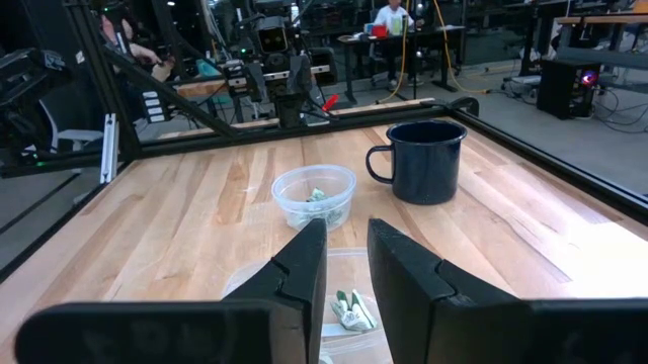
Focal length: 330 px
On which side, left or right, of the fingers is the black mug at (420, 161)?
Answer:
right
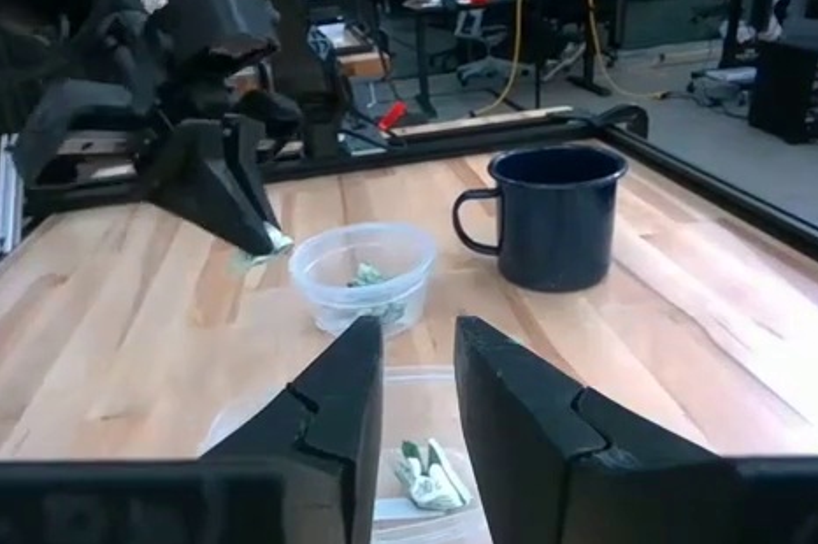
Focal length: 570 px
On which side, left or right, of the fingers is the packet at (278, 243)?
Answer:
left
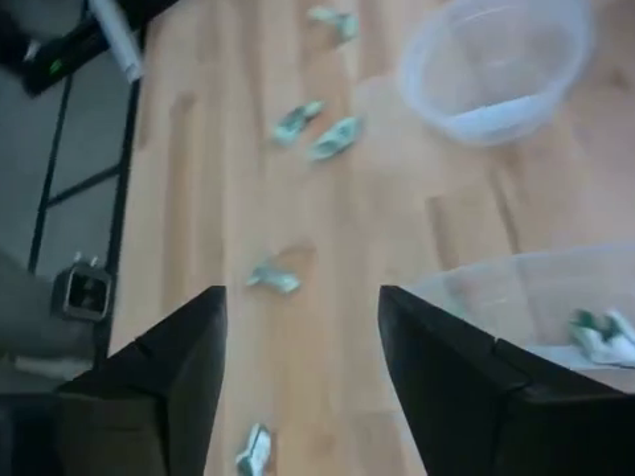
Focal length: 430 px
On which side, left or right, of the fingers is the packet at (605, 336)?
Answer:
right
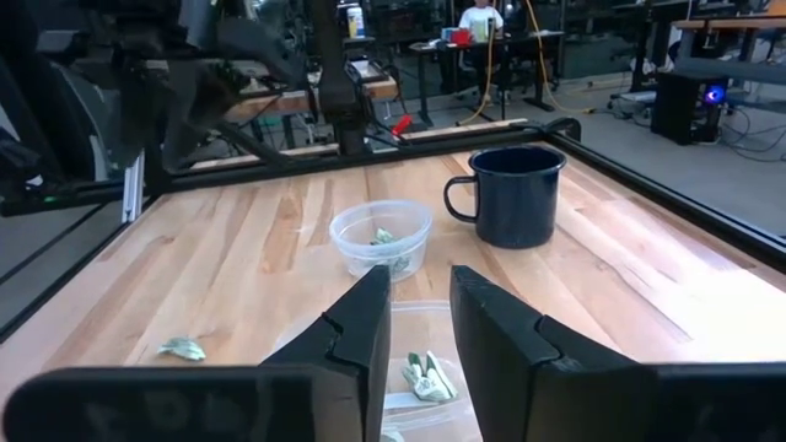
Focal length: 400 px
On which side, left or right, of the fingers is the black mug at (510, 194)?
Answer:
right
